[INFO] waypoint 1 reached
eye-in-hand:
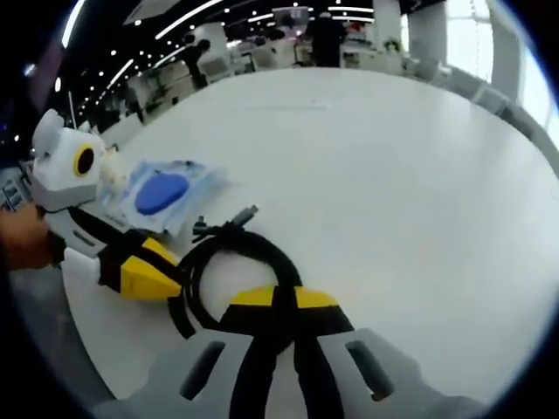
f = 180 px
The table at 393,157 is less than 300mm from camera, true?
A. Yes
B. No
A. Yes
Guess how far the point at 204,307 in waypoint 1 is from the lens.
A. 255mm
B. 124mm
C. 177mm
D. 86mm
B. 124mm
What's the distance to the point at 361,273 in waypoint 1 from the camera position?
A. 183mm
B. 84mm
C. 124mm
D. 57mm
C. 124mm
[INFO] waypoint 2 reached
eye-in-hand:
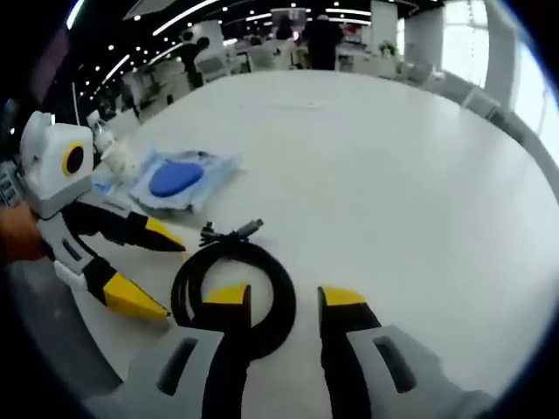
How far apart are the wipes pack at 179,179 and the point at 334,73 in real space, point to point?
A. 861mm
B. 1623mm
A. 861mm
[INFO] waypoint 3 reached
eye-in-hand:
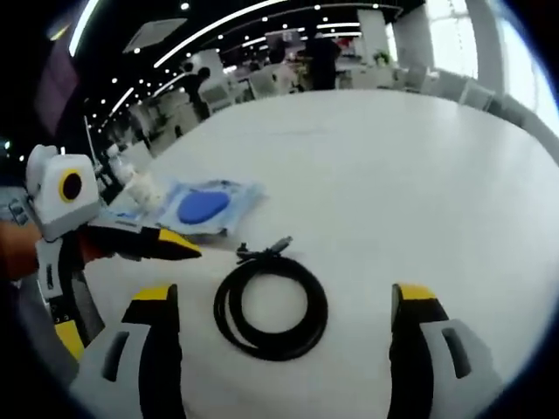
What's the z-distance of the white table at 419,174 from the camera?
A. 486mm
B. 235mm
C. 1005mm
B. 235mm
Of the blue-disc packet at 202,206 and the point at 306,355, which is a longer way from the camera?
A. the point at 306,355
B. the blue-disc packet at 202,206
B. the blue-disc packet at 202,206
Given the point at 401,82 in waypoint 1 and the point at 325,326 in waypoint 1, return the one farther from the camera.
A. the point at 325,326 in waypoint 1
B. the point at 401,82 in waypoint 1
B. the point at 401,82 in waypoint 1
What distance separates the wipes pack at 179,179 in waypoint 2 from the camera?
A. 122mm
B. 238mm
B. 238mm
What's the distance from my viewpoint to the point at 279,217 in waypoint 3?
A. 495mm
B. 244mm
B. 244mm
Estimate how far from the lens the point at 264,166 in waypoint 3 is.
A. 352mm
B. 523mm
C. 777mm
A. 352mm
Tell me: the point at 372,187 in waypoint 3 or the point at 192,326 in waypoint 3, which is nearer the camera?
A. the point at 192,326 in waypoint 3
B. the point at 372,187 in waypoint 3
A. the point at 192,326 in waypoint 3
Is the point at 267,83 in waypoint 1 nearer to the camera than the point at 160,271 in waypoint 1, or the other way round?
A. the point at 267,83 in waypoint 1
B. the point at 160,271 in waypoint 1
B. the point at 160,271 in waypoint 1
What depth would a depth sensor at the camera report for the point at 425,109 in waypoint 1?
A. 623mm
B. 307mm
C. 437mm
B. 307mm
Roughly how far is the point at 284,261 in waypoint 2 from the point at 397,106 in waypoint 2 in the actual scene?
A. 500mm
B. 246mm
A. 500mm
